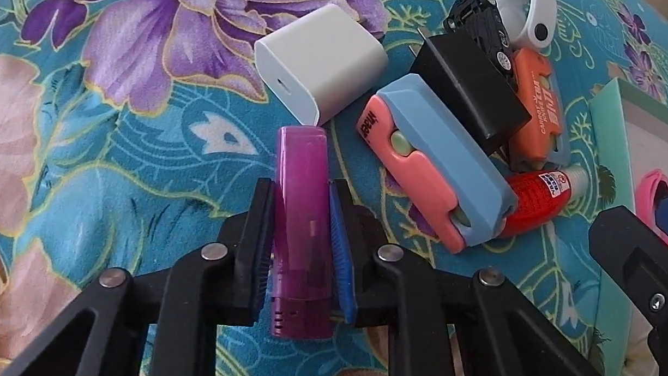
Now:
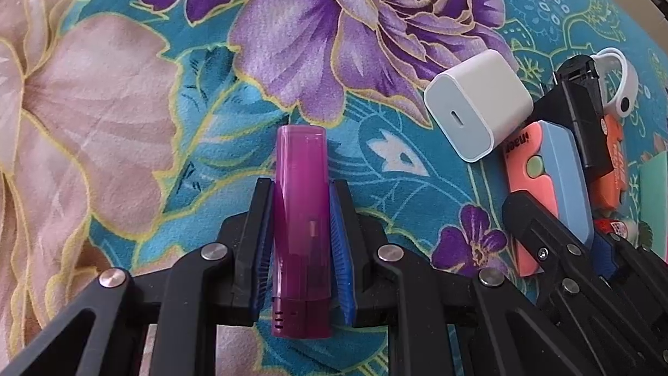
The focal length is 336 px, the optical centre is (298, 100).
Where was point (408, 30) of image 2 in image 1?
[247, 7]
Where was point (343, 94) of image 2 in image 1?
[170, 83]
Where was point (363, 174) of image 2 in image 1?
[184, 158]
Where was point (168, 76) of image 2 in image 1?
[33, 98]
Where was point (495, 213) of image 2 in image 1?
[355, 189]
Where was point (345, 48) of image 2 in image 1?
[178, 40]
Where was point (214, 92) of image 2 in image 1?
[65, 104]
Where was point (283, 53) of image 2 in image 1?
[123, 58]
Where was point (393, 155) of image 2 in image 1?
[215, 136]
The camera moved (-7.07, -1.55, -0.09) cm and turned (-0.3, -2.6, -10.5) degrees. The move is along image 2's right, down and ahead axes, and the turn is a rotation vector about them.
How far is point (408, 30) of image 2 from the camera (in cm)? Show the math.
Match in image 1: (247, 7)
Lens distortion: small
Corrected for the turn = (247, 7) rotated by (0.3, 2.6, 10.5) degrees = (280, -1)
Disparity in x = 280 − 408 = -128 px
Pixels from centre = 280 − 298 = -18 px
Depth = (focal length × move right − pixels from centre × move ahead) ÷ disparity = (336 × (-7.07) − (-18) × (-0.09)) ÷ (-128) = (-2375.52 − 1.62) ÷ (-128) = -2377.14 ÷ (-128) = 18.6 cm
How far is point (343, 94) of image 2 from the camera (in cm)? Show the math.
Match in image 1: (170, 83)
Lens distortion: too large to triangulate
Depth ≈ 15.1 cm
